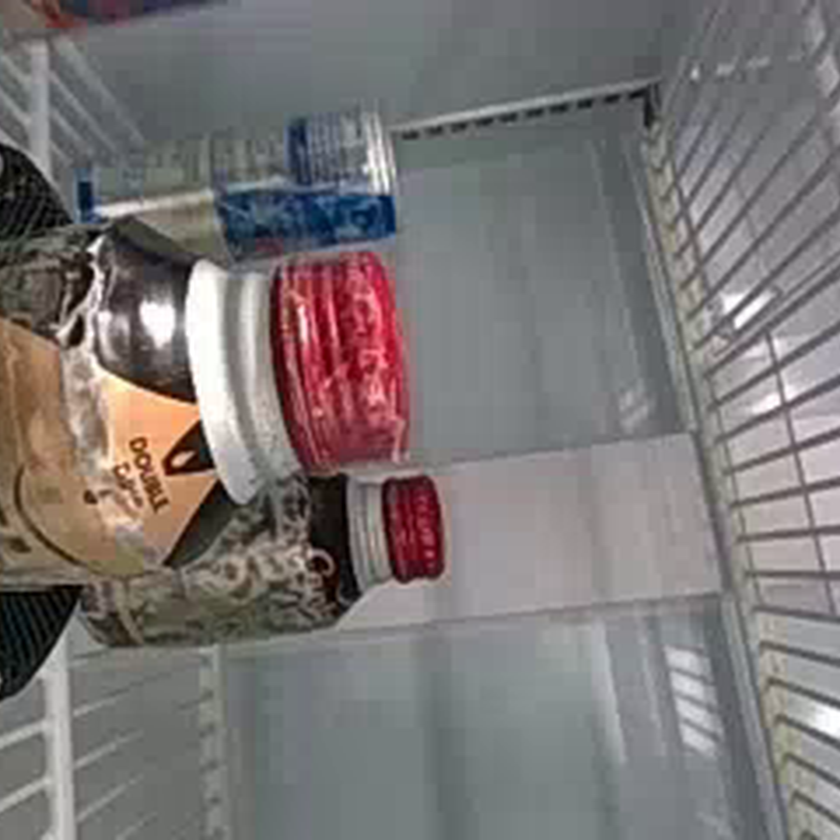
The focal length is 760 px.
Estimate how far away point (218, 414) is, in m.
0.12
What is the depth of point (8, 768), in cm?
24.9
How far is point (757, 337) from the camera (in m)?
0.32
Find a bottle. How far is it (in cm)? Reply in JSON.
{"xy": [8, 411], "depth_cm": 11.5}
